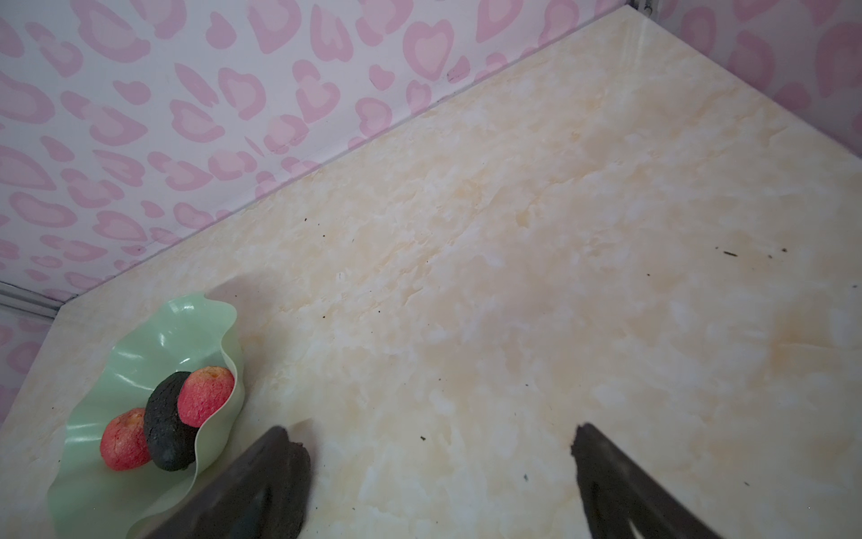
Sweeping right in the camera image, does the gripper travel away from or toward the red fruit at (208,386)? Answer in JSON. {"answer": "away from"}
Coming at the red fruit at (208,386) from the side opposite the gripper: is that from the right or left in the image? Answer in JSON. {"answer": "left"}
